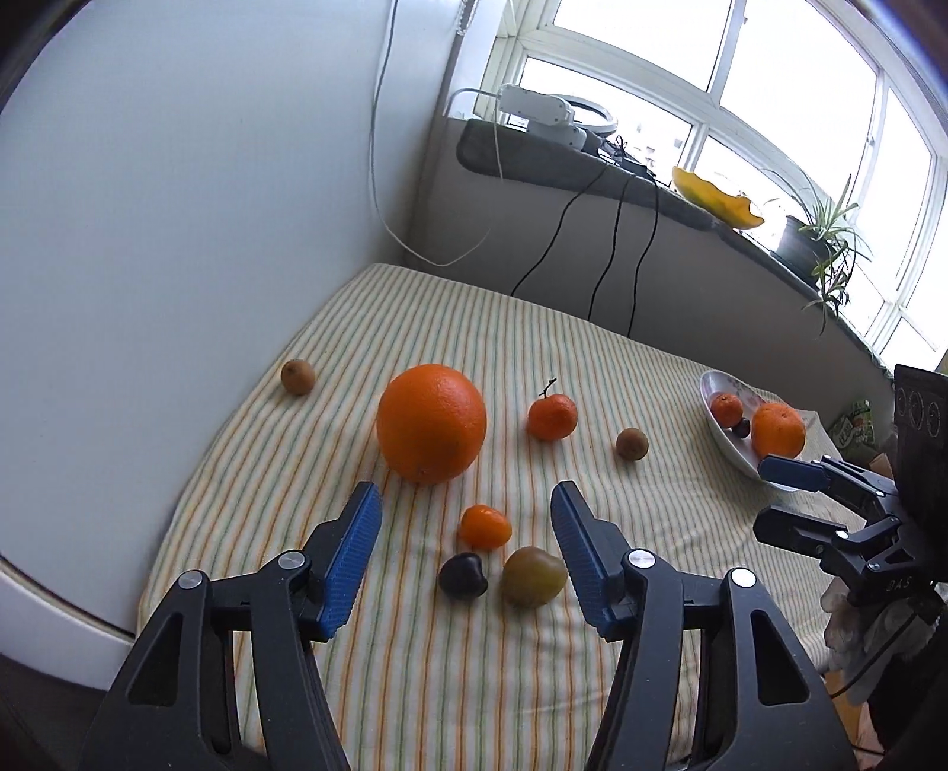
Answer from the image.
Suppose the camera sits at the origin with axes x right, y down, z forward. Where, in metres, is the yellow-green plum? [0.033, 0.089, 0.160]
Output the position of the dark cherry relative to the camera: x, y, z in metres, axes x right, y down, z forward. [-0.002, 0.086, 0.159]
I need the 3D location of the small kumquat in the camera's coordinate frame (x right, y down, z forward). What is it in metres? [0.010, 0.069, 0.183]
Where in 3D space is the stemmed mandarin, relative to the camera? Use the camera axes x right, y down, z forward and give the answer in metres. [0.060, 0.016, 0.249]
